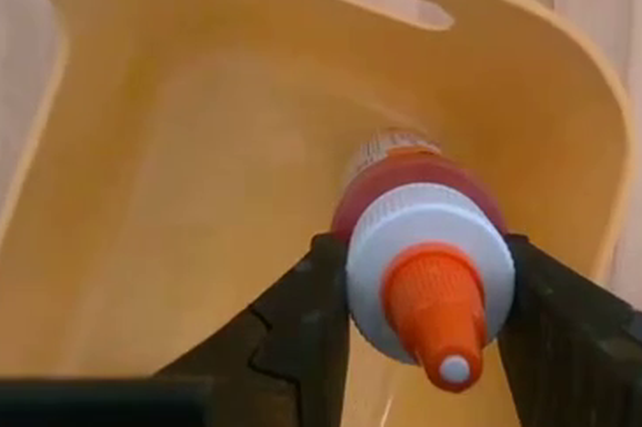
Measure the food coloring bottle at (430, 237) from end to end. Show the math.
Physical size ≈ 3.6 cm
Endpoints: (376, 346), (465, 170)
Size in the image = √((465 − 376)² + (346 − 170)²) = 197 px
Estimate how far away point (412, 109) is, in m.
0.20
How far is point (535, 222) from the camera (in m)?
0.16
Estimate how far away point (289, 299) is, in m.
0.08
